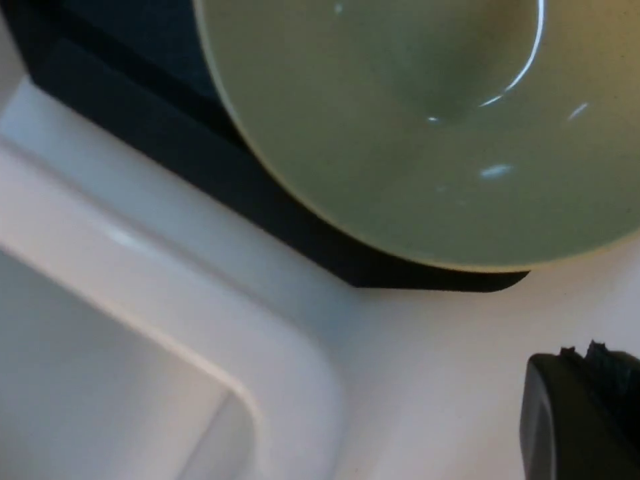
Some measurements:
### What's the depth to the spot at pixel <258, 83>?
23.5 cm or so.

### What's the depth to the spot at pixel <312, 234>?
27.4 cm or so.

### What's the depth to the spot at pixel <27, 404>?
30.0 cm or so.

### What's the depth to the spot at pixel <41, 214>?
16.1 cm or so.

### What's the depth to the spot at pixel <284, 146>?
22.9 cm or so.

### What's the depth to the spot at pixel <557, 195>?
23.8 cm or so.

